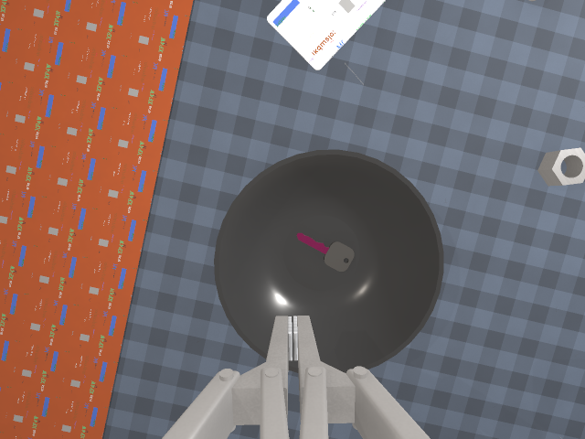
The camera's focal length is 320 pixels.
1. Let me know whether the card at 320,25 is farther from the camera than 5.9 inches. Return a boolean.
True
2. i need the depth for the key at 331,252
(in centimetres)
The depth is 23.8 centimetres.
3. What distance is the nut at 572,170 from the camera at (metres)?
Depth: 0.239 metres.
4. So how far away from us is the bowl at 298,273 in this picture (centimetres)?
It's about 24.2 centimetres away.
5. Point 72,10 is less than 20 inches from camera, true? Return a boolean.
False
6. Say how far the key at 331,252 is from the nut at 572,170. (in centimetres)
I'd say 19.3 centimetres.
